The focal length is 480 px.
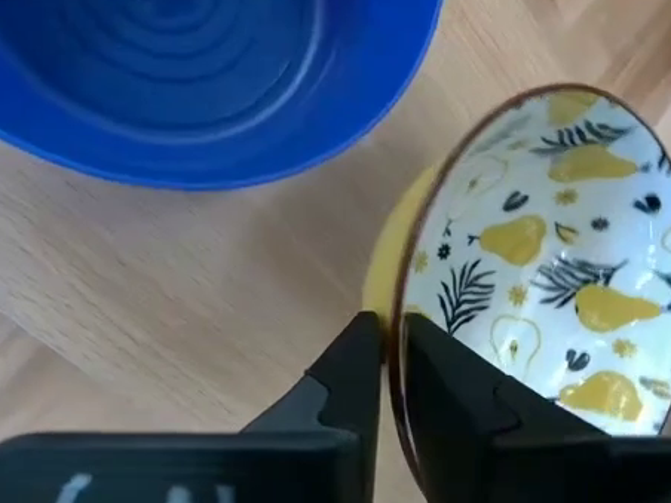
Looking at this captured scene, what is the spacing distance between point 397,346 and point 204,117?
0.288 feet

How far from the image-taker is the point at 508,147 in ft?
0.475

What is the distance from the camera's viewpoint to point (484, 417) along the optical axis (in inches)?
2.41

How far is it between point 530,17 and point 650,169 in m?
0.083

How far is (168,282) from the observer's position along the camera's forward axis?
142 mm

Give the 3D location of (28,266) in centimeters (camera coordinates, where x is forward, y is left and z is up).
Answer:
(12.8, 8.0, -0.4)

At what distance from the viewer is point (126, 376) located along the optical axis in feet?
0.460

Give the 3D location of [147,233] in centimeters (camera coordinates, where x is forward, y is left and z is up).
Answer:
(13.9, 5.3, 0.5)

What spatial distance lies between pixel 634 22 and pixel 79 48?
245 millimetres

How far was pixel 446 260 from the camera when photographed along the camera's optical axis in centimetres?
16.5

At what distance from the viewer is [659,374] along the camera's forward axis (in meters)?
0.155

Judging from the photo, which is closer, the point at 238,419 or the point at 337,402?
the point at 337,402

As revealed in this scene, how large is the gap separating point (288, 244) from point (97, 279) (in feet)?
0.185

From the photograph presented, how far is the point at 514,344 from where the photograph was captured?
17.4 centimetres

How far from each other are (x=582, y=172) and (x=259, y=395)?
0.130 metres

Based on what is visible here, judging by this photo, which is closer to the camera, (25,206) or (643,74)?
(25,206)

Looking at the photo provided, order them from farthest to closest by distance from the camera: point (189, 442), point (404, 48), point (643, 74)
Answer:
point (643, 74) → point (404, 48) → point (189, 442)

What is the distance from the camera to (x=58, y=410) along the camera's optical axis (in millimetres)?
139

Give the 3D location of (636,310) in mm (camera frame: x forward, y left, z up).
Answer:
(164, -106, -21)

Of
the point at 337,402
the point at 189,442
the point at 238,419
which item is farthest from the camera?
the point at 238,419

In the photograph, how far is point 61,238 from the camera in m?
0.130

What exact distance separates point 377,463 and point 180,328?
0.294 feet

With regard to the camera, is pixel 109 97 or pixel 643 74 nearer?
pixel 109 97
